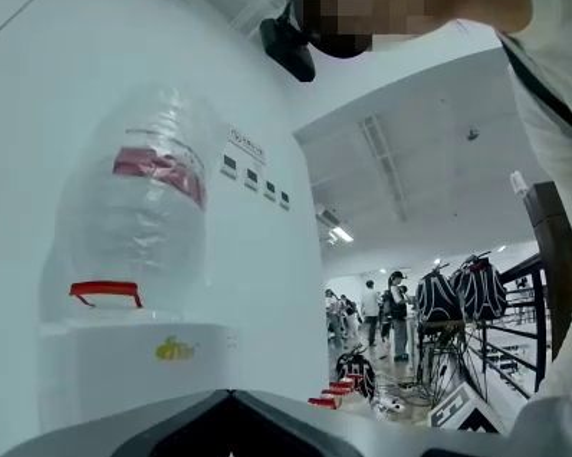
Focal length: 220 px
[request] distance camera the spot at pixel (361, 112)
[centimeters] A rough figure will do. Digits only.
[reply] 159
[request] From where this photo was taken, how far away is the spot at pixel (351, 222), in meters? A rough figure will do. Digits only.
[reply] 5.81
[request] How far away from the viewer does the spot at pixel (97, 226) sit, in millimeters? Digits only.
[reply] 241
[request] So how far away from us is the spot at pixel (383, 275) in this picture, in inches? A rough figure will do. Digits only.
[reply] 238
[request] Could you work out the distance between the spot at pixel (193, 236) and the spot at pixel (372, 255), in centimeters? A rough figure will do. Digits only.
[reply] 622
